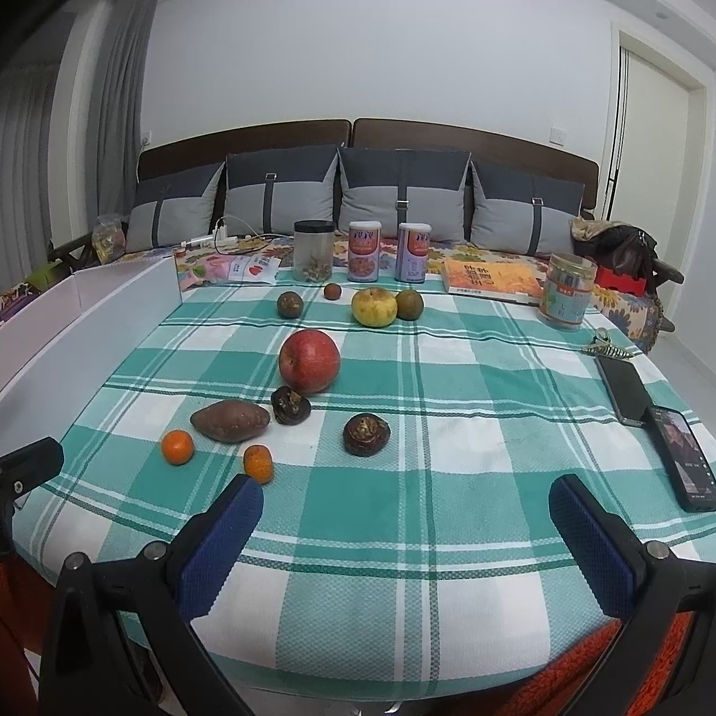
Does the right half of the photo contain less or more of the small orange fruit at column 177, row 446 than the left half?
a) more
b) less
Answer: b
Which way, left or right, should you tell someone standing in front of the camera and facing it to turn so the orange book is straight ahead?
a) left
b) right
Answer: a
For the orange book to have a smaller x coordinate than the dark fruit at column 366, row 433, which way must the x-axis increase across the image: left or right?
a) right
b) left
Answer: b
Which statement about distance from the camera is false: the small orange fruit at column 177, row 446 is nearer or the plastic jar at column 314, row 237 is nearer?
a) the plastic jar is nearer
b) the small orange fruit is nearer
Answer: a
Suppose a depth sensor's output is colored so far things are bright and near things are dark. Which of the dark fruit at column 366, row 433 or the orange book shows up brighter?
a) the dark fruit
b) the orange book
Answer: b
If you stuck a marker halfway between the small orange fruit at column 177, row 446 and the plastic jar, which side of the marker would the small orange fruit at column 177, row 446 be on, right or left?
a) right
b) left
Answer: b
